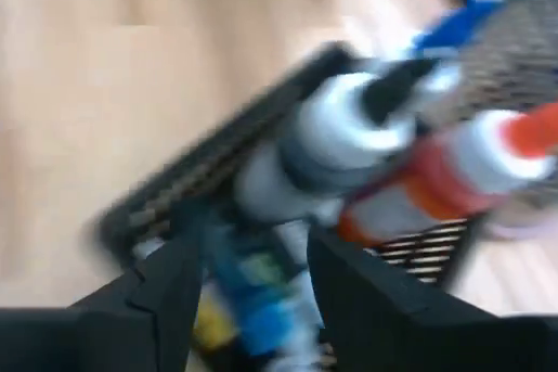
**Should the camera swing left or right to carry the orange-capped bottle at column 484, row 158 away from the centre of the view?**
left

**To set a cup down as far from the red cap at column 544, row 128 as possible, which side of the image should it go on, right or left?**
left

